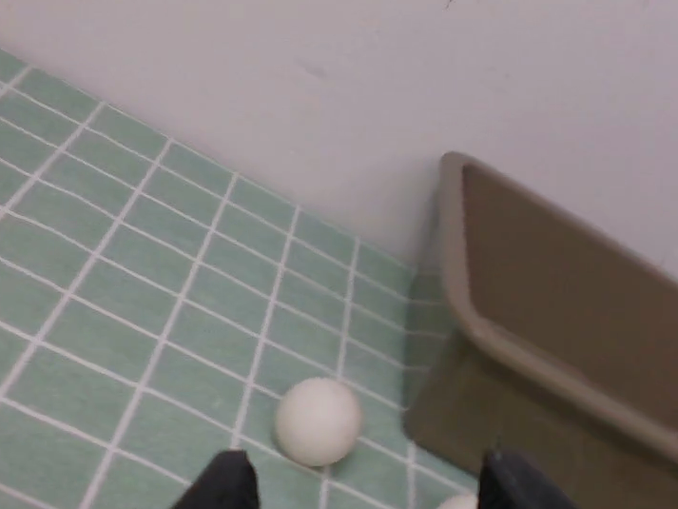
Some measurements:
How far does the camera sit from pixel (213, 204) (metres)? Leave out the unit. 0.545
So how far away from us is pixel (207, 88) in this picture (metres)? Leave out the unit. 0.575
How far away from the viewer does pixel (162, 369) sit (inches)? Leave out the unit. 15.6
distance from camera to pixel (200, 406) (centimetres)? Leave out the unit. 39.1
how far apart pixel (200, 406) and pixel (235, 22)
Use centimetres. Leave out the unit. 27.0
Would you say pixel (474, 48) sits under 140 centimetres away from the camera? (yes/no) Yes.
